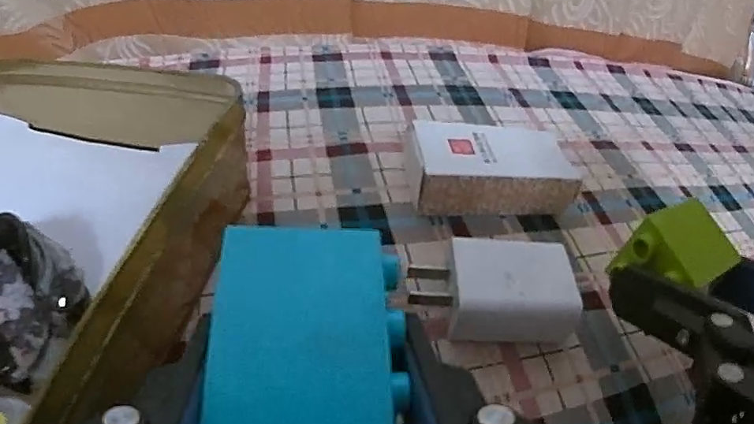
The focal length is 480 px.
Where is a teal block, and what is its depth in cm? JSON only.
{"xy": [297, 418], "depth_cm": 8.6}
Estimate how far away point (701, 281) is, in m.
0.113
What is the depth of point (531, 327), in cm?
15.1
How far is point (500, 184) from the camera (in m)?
0.195
